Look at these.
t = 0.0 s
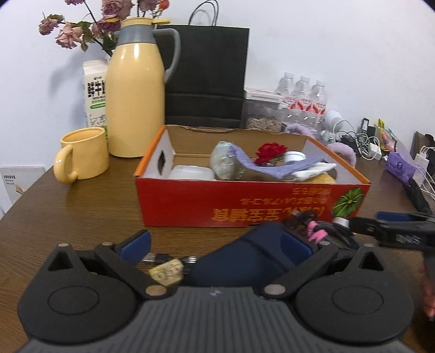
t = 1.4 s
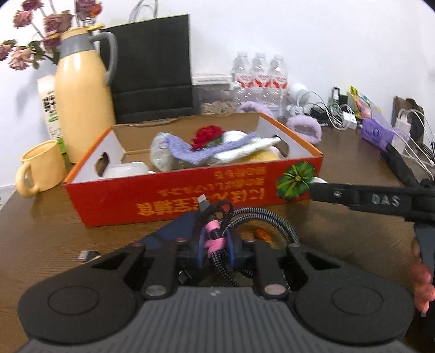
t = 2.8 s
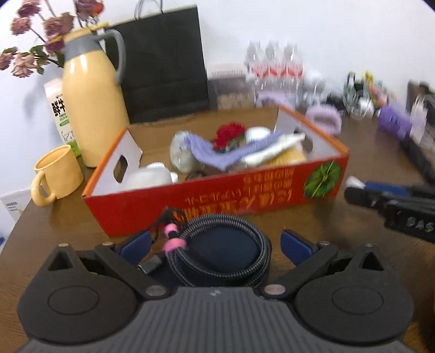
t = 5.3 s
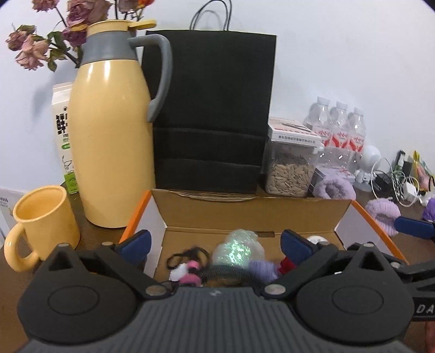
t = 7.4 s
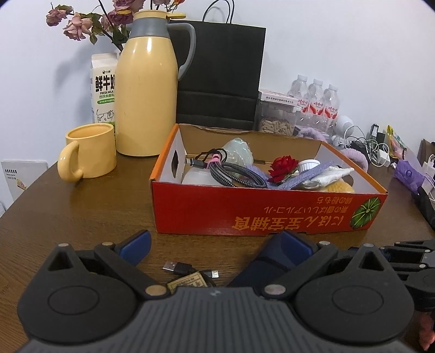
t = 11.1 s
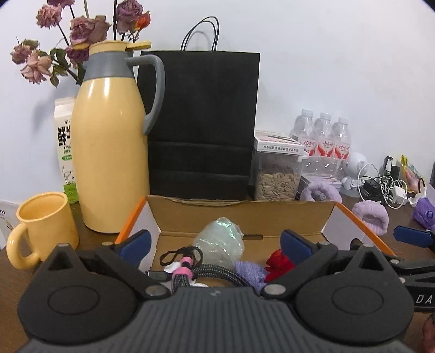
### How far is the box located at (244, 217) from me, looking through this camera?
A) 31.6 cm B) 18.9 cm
A) 31.6 cm

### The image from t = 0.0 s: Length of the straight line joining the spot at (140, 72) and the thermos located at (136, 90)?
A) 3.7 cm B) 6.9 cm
A) 3.7 cm

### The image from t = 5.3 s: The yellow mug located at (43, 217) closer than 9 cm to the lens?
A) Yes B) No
B) No

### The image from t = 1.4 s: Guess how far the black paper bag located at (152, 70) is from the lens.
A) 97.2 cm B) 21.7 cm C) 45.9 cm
C) 45.9 cm

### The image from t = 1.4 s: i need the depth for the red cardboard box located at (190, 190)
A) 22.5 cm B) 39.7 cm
A) 22.5 cm

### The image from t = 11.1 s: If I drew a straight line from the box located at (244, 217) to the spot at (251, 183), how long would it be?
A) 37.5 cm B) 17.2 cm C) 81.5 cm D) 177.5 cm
B) 17.2 cm

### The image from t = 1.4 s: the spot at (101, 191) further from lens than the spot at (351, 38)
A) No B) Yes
A) No

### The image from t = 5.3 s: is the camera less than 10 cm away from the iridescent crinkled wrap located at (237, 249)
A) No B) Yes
A) No

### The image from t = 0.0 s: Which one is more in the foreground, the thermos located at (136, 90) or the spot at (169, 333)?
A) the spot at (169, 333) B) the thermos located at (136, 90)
A) the spot at (169, 333)

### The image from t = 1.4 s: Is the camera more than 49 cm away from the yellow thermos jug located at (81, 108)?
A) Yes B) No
B) No

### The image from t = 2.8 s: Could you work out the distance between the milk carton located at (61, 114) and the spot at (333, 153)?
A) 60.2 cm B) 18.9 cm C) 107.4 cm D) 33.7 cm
A) 60.2 cm

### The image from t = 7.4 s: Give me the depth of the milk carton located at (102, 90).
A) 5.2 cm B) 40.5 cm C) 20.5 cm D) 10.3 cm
B) 40.5 cm

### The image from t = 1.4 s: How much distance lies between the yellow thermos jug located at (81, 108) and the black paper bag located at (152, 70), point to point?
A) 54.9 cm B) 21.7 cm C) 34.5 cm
B) 21.7 cm

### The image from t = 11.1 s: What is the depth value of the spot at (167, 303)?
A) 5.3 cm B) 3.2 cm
A) 5.3 cm

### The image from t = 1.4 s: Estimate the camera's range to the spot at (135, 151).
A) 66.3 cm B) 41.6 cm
B) 41.6 cm

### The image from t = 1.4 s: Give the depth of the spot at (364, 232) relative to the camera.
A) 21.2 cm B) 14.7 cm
A) 21.2 cm

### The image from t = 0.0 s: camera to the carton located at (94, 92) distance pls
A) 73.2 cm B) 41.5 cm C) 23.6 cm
B) 41.5 cm

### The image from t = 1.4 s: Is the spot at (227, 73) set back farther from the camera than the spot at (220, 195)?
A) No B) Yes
B) Yes

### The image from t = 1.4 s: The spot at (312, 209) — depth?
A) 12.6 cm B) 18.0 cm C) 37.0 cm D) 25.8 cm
D) 25.8 cm

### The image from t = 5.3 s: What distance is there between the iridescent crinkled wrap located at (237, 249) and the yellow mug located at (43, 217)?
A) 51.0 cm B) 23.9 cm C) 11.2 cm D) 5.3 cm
B) 23.9 cm

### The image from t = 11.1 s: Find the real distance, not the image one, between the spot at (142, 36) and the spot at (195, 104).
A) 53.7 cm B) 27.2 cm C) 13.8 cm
B) 27.2 cm

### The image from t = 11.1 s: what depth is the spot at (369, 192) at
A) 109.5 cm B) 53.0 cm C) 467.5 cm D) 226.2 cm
B) 53.0 cm

